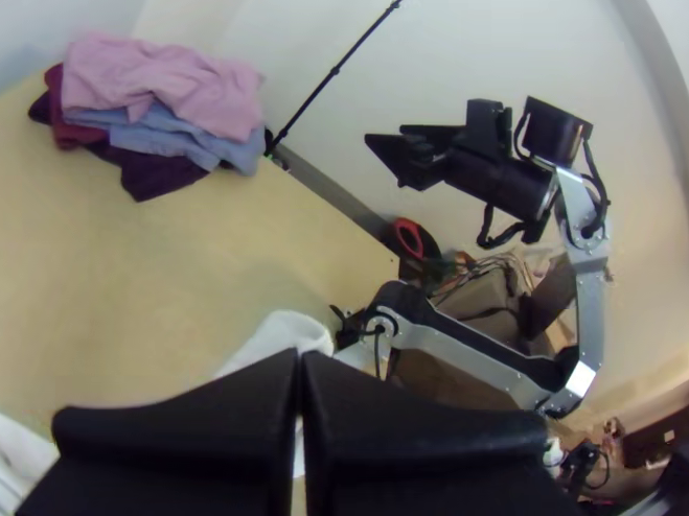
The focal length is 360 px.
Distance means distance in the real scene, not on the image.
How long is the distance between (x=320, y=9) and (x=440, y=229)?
1.512m

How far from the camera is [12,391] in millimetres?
210

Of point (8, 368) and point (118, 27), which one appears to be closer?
point (8, 368)

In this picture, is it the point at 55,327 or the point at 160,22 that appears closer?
the point at 55,327

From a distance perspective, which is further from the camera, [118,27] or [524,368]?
[118,27]

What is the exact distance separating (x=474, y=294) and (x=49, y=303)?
1.004 meters

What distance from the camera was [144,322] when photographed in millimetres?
347

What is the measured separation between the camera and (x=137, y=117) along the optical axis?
381 mm

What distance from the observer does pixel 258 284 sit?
1.575 feet

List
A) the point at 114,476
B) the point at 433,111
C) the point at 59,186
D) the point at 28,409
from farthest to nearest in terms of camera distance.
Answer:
the point at 433,111
the point at 59,186
the point at 28,409
the point at 114,476

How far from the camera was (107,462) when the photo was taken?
3.5cm

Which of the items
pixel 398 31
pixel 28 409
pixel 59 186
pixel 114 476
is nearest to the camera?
pixel 114 476

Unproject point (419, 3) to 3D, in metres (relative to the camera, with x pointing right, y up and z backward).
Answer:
(0.376, 1.133, -1.303)

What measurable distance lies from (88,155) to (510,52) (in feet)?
5.654

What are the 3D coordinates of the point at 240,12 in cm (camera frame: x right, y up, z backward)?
(-47.0, 123.1, -143.5)

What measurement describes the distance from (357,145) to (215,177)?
151.9 centimetres

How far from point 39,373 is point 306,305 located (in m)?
0.366

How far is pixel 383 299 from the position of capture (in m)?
0.455

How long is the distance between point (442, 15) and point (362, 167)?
3.237 ft

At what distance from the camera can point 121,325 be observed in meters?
0.327

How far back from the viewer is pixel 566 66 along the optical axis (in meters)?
1.343

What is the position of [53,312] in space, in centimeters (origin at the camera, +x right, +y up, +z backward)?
(-29.4, -5.6, -27.7)

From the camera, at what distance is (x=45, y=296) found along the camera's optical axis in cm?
27.7
